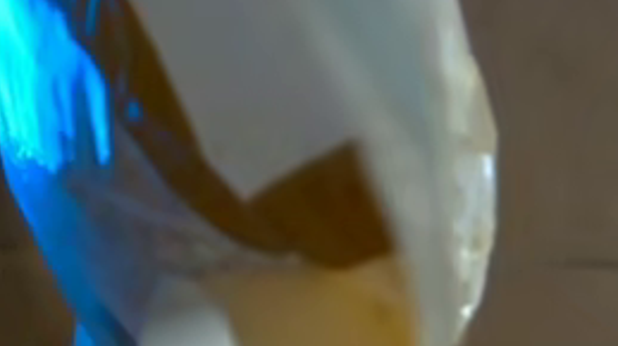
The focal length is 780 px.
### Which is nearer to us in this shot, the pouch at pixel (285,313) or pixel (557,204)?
The pouch at pixel (285,313).

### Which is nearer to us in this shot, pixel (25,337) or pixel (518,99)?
Pixel (518,99).

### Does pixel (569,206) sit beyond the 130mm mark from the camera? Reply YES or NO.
YES.

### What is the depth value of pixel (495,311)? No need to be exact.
Approx. 234mm.

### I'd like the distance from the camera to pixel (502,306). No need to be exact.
Approx. 233mm.

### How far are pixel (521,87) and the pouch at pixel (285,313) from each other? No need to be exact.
Approx. 157mm.

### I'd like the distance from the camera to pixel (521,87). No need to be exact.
Approx. 213mm.

